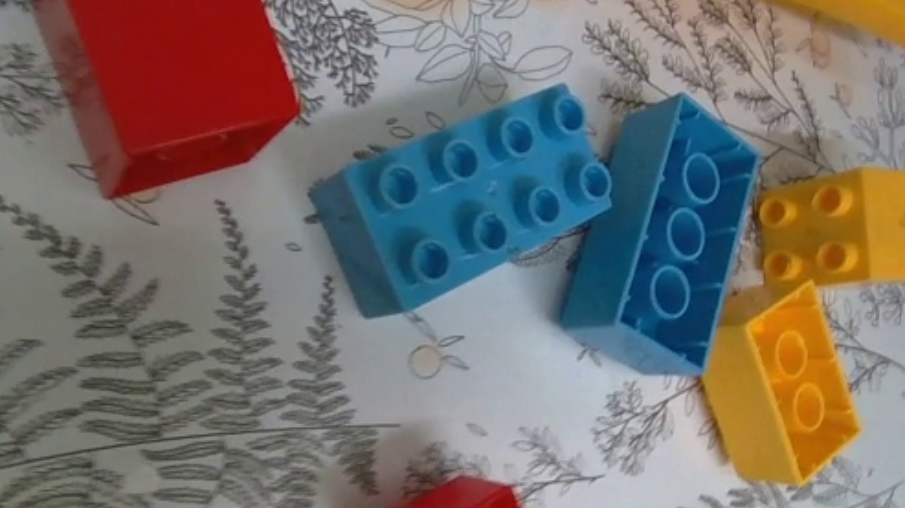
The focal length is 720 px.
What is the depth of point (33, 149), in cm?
13.4
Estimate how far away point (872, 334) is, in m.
0.245
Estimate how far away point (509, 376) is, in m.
0.178
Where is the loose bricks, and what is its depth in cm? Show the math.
Pixel: (465, 197)
Endpoints: (437, 133), (497, 267)
Apparent size = √((497 - 437)² + (267 - 133)²) = 147 px
Actual size ≈ 3.1 cm
Distance = focal length · actual size / apparent size = 720 · 3.1 / 147 = 15.2 cm
